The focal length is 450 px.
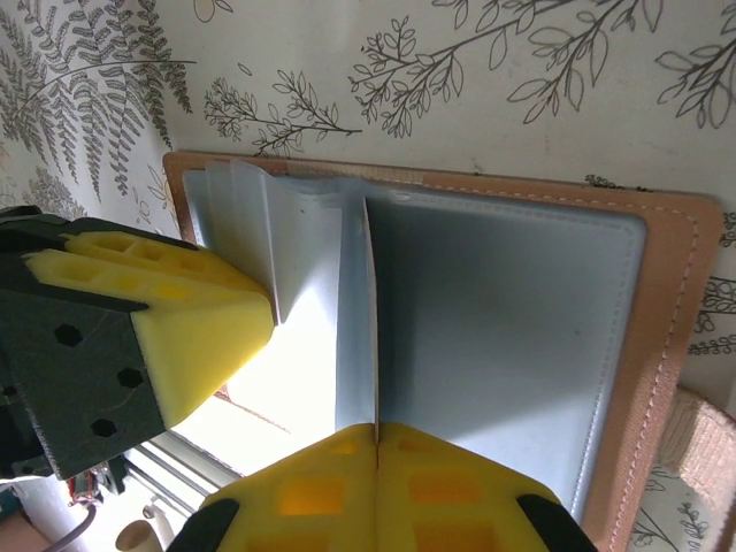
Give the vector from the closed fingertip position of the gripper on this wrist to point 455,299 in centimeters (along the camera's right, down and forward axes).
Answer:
(2.0, -3.0, 1.9)

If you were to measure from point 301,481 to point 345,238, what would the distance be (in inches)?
2.65

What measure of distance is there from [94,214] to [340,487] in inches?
7.80

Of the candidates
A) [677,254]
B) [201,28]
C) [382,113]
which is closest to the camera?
[677,254]

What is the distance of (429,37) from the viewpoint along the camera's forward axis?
0.097m

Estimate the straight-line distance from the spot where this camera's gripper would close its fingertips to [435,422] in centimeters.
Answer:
4.2

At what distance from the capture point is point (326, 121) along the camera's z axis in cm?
11.9

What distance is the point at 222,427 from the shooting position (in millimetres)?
219

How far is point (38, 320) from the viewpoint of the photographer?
10.4 centimetres

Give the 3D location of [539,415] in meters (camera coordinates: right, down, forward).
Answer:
(0.042, 0.035, 0.112)

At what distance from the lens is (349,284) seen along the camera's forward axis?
12.7 cm

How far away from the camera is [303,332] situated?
0.493 ft

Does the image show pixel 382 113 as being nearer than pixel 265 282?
Yes

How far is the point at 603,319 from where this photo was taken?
97 mm

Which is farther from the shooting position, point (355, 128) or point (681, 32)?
point (355, 128)

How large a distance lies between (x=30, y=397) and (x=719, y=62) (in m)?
0.161

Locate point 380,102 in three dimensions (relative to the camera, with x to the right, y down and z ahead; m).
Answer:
(0.002, -0.042, 0.109)

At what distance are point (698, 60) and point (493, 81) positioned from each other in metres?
0.035

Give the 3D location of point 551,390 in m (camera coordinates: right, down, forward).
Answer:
(0.044, 0.028, 0.108)

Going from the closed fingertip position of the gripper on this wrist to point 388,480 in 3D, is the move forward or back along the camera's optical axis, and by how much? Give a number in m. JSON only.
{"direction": "back", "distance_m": 0.026}

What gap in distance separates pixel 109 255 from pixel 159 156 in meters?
0.051

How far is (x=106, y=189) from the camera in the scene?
19.5cm

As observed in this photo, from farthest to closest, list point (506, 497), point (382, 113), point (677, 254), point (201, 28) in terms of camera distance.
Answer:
1. point (201, 28)
2. point (382, 113)
3. point (677, 254)
4. point (506, 497)

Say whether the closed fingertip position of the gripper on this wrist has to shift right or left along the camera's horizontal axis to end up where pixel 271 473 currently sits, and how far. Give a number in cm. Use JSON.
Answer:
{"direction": "left", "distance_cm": 1.7}

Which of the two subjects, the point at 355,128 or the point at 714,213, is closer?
the point at 714,213

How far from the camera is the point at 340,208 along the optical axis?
0.120 meters
